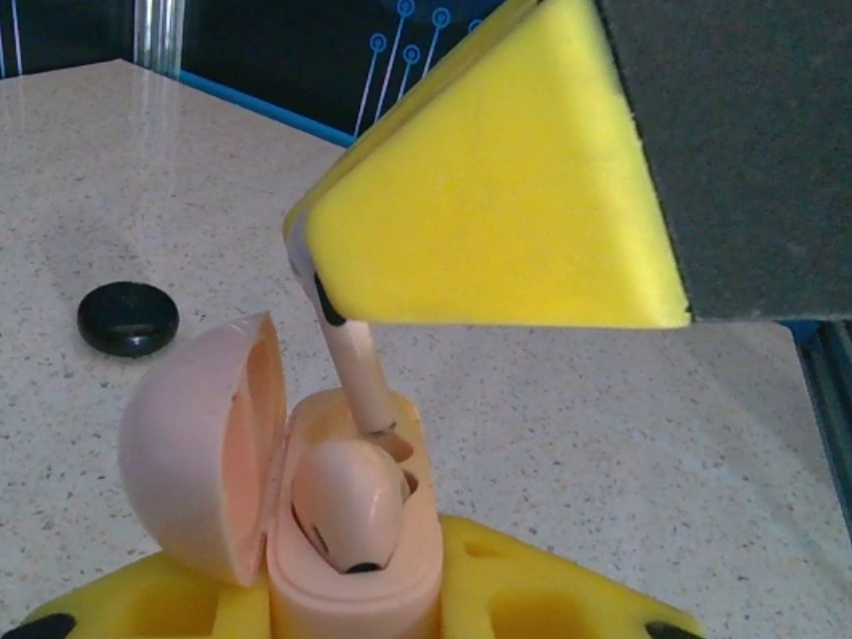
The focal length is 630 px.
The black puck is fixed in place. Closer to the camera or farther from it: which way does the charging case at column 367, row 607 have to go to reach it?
farther
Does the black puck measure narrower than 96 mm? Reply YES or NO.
YES
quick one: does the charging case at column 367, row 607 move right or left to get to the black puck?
left
